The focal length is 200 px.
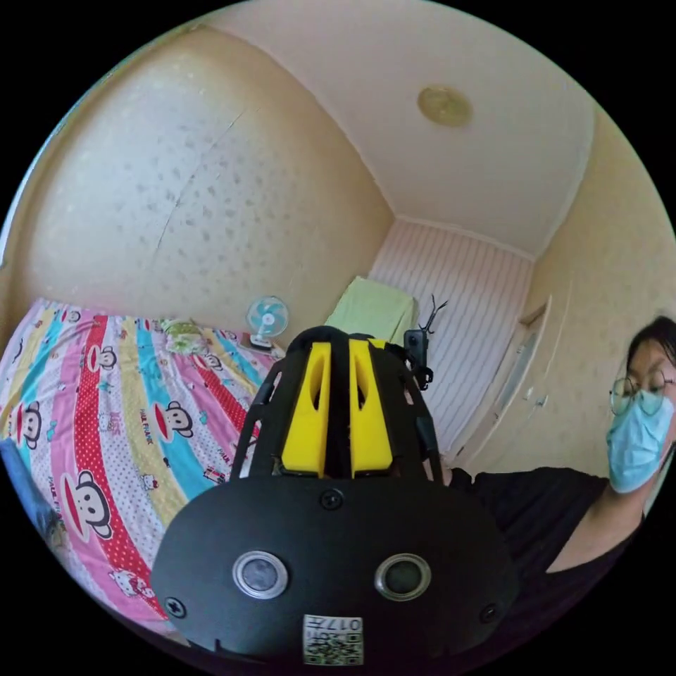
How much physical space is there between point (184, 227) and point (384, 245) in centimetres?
231.8

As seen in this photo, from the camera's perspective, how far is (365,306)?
7.251ft

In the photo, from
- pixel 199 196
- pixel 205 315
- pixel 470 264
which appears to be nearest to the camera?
pixel 199 196

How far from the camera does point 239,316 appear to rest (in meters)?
1.507

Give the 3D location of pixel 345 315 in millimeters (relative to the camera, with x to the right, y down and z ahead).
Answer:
(42, -325, 2262)

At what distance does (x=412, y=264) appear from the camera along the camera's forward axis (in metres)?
2.286

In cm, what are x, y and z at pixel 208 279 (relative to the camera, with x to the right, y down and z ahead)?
(-94.2, -45.3, 118.0)

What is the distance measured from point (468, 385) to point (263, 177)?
9.003 feet

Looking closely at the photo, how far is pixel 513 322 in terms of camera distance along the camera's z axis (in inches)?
68.33

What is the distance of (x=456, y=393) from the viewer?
6.569 ft

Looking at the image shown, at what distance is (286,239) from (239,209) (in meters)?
0.482

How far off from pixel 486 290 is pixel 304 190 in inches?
84.70

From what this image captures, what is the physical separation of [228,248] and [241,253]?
0.114 meters

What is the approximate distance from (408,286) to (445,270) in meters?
0.497

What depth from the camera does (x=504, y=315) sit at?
178.8 cm

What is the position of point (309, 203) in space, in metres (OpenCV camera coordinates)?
(-0.283, -1.229, 1.486)

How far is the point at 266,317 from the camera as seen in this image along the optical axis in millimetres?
1451

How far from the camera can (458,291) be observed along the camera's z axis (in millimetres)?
2028

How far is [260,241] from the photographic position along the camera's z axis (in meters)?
1.352

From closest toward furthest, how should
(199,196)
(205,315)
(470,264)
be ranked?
(199,196), (205,315), (470,264)

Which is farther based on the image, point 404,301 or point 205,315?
point 404,301

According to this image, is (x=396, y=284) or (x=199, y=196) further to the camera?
(x=396, y=284)
